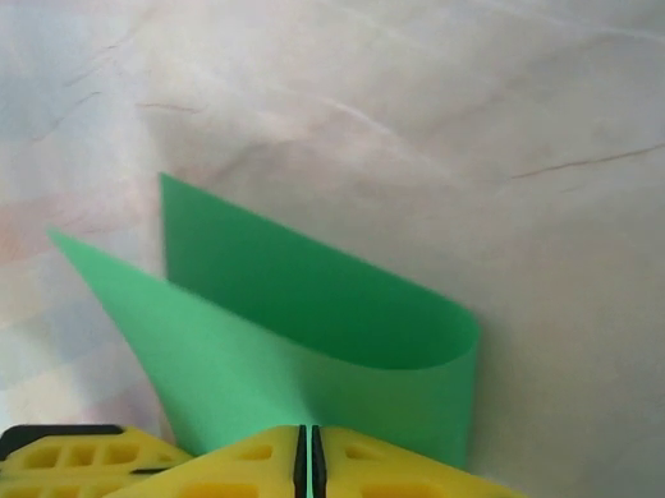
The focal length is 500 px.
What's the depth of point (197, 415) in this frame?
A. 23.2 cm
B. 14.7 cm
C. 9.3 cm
B
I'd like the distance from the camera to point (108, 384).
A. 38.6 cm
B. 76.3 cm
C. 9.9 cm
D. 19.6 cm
D
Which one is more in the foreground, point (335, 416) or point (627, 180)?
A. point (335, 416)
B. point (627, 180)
B
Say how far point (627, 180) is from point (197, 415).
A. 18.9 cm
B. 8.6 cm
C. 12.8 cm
C
